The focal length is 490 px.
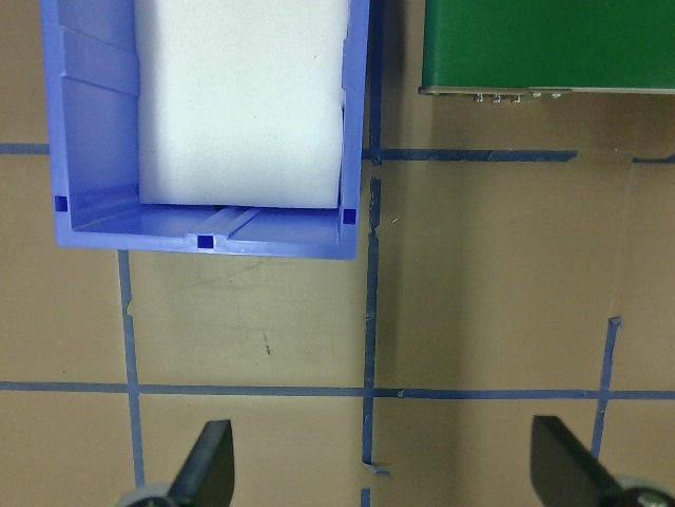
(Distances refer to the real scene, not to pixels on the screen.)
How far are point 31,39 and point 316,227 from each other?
311 millimetres

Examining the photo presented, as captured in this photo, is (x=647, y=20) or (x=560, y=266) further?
(x=560, y=266)

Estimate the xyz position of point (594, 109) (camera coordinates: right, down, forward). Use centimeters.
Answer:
(22.6, -13.0, 43.7)

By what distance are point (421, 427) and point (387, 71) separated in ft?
1.164

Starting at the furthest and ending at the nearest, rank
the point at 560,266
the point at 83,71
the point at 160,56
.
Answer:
the point at 560,266 > the point at 160,56 > the point at 83,71

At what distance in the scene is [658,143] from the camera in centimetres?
44.2

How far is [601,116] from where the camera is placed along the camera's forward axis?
1.437 feet

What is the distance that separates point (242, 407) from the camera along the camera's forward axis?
51.0cm

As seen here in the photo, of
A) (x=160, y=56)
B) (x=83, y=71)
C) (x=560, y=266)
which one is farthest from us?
(x=560, y=266)

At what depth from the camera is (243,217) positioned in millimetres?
401

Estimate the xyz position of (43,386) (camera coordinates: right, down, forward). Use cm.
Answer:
(-31.2, 13.8, 50.9)

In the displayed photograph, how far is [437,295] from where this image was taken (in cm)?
47.9

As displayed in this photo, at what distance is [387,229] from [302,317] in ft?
0.399

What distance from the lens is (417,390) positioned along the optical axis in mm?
502

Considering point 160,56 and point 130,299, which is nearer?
point 160,56

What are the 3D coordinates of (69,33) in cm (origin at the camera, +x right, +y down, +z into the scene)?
(-17.8, -14.4, 31.7)

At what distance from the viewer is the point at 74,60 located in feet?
1.059

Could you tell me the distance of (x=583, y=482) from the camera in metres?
0.110

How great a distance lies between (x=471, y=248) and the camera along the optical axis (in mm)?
467

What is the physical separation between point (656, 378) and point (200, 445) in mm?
520

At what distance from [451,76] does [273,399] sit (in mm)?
353

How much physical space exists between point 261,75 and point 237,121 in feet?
0.142
